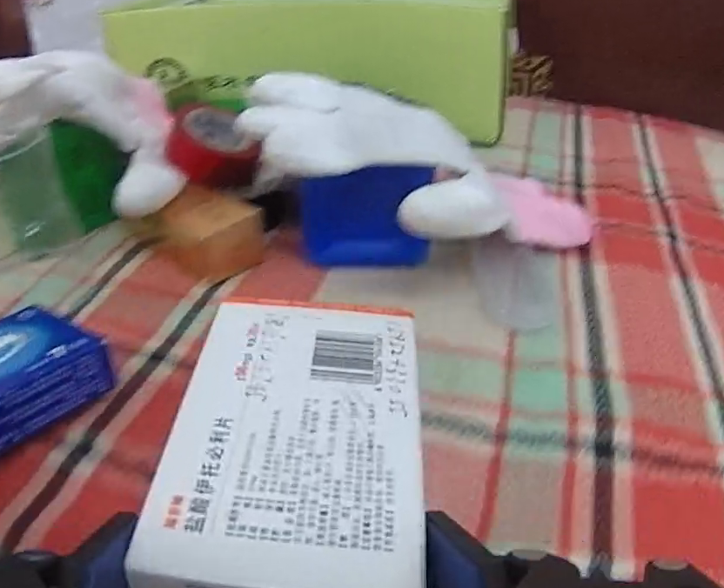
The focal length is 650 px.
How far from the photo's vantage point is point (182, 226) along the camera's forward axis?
0.261 metres

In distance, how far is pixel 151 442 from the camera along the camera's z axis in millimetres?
184

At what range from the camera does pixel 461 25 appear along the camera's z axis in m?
0.358

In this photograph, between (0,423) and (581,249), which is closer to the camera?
(0,423)

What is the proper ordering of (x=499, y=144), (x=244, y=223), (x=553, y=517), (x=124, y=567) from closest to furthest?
(x=124, y=567) < (x=553, y=517) < (x=244, y=223) < (x=499, y=144)

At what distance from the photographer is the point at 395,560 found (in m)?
0.118

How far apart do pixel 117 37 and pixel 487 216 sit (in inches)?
12.74

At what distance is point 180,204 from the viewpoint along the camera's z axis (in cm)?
27.5

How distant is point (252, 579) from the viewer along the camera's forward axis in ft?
0.369

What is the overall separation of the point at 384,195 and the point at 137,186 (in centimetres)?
10.3

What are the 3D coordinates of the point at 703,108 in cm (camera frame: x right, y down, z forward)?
(29.4, -16.4, 48.5)

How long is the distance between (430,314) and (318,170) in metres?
0.069

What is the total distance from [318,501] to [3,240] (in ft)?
0.744

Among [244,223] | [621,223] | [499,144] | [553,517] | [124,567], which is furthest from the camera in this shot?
[499,144]

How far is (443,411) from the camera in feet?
0.659

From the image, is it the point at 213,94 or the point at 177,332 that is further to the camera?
the point at 213,94

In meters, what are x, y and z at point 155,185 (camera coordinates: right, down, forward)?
(-0.087, -0.048, 0.267)

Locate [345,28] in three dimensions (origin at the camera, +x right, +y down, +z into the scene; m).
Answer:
(-0.007, -0.164, 0.376)

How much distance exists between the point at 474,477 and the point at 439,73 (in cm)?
27.5

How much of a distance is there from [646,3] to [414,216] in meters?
0.383

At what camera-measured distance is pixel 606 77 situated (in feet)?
1.638

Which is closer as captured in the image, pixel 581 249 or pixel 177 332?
pixel 177 332

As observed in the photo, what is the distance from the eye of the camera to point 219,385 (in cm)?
15.5
